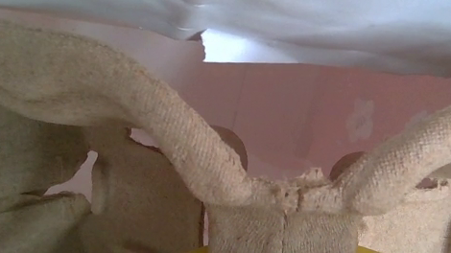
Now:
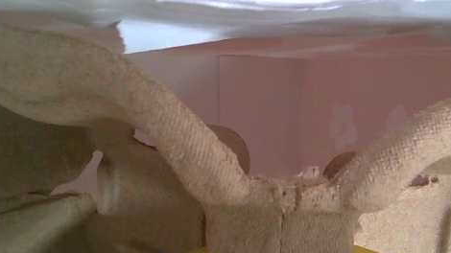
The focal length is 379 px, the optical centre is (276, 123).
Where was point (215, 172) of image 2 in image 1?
moved
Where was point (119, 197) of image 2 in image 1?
moved
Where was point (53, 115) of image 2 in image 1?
moved
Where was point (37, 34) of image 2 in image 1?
moved
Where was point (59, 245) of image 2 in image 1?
moved
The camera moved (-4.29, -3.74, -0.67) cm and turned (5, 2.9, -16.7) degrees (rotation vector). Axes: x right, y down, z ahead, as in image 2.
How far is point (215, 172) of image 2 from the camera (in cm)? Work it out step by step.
Same point in image 1: it moved, so can't triangulate
Depth by eye ≈ 6.2 cm
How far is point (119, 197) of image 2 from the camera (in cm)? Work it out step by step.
Same point in image 1: it moved, so can't triangulate
Depth by eye ≈ 10.8 cm
